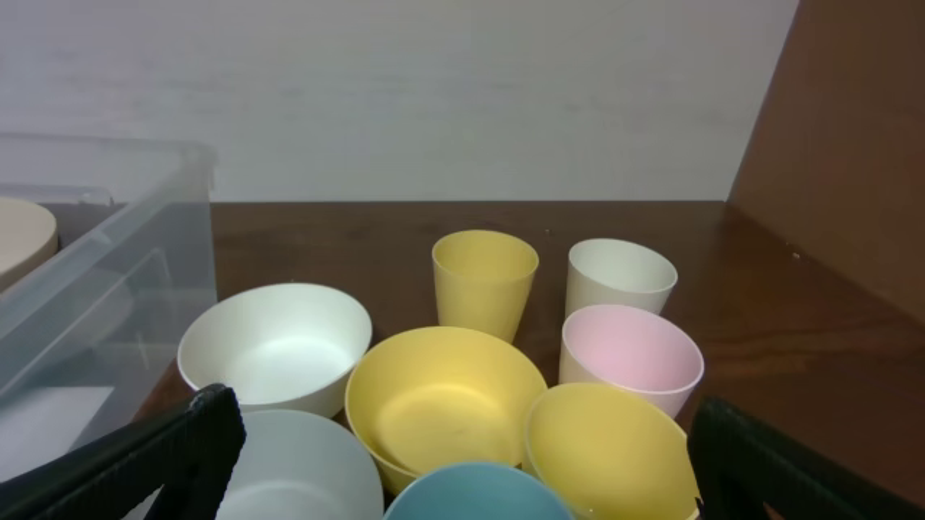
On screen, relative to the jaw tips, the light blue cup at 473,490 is lower.
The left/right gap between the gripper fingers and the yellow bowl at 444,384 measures 11 millimetres left.
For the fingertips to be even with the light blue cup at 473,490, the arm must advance 64 millimetres.
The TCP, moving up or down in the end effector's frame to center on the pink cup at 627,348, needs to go 110 millimetres down.
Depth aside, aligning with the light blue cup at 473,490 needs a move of 6 millimetres right and 97 millimetres down.
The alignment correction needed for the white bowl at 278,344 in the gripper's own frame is 138 millimetres left and 136 millimetres down.
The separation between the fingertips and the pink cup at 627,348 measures 241 millimetres.
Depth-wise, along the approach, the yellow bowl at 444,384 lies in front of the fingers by 195 millimetres.
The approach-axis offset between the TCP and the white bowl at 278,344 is 224 millimetres.
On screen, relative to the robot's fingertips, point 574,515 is lower.
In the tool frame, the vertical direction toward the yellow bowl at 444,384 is down.
